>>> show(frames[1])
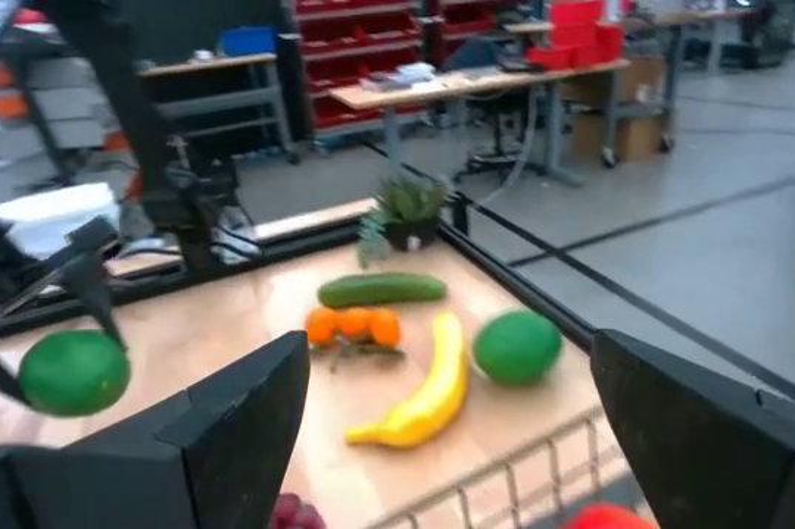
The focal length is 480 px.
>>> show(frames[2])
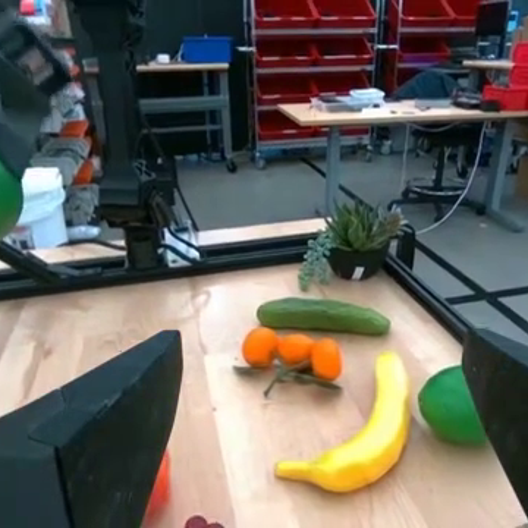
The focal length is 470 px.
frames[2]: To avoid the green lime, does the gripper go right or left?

left

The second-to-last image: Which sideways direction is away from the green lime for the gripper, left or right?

right

